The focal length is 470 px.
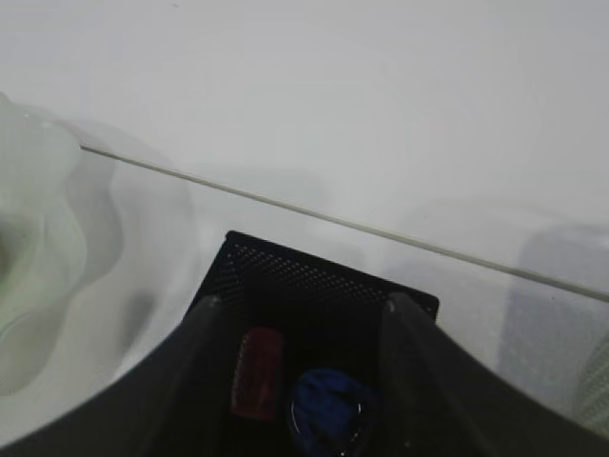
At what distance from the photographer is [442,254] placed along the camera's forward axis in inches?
10.70

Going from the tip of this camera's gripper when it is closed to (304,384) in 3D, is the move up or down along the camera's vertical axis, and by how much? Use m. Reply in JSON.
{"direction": "down", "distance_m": 0.054}

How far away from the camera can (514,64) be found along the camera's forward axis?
0.356 m

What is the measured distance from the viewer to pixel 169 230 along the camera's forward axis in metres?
0.281

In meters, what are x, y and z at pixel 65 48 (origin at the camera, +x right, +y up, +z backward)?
(-0.191, 0.128, -0.373)

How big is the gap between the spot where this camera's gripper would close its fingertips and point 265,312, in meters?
0.079

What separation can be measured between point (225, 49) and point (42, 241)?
197 millimetres

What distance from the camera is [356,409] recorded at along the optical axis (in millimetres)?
208

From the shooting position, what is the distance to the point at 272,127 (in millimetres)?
326

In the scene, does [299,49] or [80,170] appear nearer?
[80,170]

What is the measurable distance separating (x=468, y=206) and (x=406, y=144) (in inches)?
2.34

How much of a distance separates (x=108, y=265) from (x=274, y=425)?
0.131m

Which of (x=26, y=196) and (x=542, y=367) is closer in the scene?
(x=542, y=367)

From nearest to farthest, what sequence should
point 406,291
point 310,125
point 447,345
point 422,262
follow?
point 447,345, point 406,291, point 422,262, point 310,125

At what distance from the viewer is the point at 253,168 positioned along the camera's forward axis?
12.07 inches

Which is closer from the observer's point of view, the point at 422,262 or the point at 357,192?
the point at 422,262

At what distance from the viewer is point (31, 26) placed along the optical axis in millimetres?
388

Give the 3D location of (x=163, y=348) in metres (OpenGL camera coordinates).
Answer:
(-0.027, -0.026, -0.089)

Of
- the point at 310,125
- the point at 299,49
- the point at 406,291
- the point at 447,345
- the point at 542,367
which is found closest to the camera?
the point at 447,345

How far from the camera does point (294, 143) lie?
31.7 centimetres

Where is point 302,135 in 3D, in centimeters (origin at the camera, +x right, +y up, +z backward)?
(-0.3, 5.1, -32.1)

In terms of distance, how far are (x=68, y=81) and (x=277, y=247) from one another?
0.281 metres

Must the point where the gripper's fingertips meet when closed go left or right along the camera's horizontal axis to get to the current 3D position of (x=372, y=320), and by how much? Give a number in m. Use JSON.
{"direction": "right", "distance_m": 0.025}

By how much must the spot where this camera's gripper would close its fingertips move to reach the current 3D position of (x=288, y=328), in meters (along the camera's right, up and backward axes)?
(-0.006, -0.027, -0.084)

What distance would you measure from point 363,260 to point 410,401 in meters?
0.174

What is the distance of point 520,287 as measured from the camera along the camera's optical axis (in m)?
0.260

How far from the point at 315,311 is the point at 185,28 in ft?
0.968
